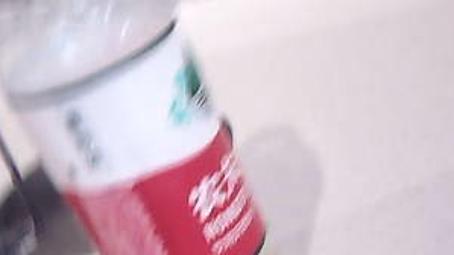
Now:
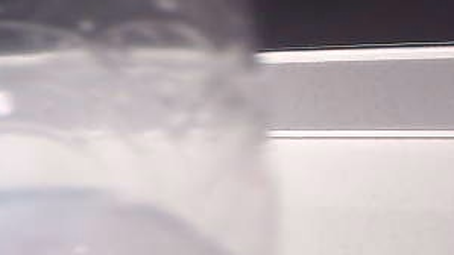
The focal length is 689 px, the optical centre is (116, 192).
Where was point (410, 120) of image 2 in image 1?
out of view
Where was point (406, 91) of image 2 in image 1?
out of view
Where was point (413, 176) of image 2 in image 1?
out of view
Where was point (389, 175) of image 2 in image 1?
out of view
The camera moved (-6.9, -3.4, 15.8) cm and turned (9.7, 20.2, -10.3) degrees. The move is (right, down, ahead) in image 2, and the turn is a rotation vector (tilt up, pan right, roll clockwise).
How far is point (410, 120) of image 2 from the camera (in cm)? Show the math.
Match in image 1: out of view, so can't triangulate
Depth ≈ 46.2 cm
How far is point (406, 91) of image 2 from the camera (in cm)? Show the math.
Match in image 1: out of view, so can't triangulate
Depth ≈ 45.6 cm
